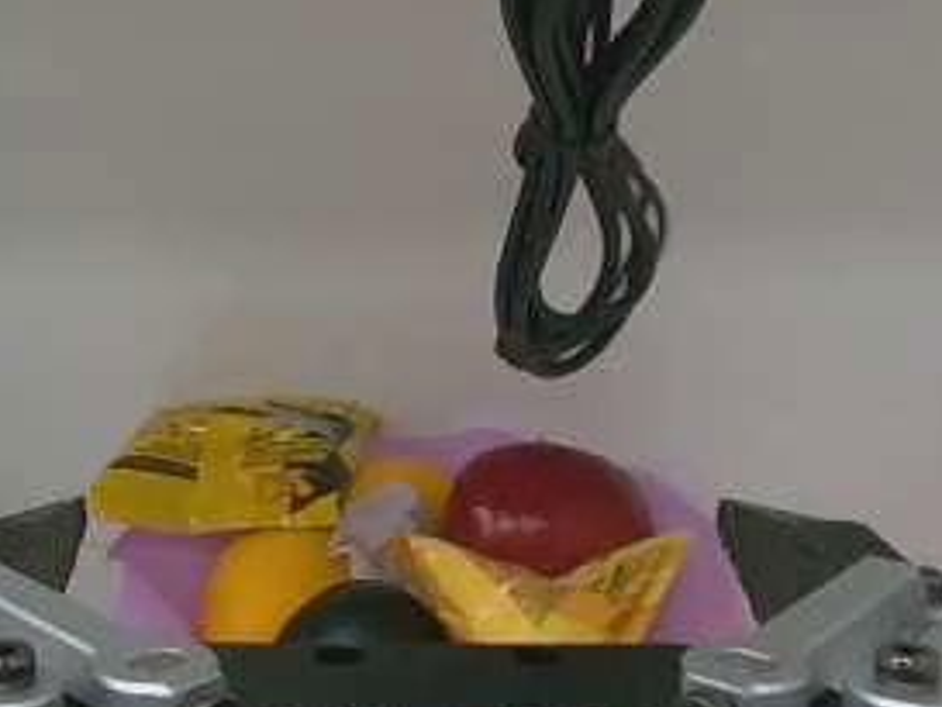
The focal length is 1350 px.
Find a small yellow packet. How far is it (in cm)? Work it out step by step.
Position in the image: (488, 601)
Edge pixels: (415, 589), (671, 589)
Span in the image = 671 − 415 = 256 px
Real span ≈ 8.0 cm
Depth = focal length × real span / span in the image = 1350 × 8.0 / 256 = 42.2 cm
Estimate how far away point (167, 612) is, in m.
0.468
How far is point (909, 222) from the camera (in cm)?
53.2
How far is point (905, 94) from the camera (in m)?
0.521
